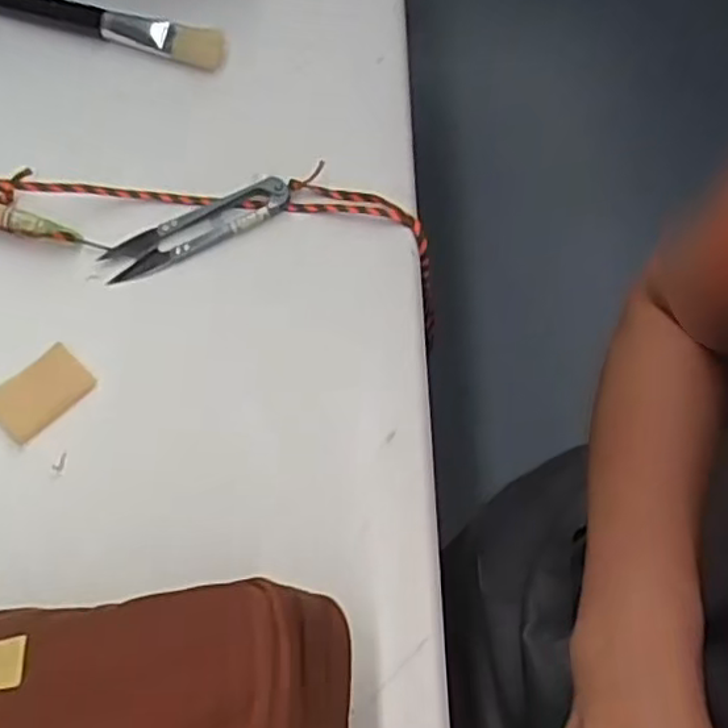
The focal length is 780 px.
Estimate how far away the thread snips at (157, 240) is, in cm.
40.0
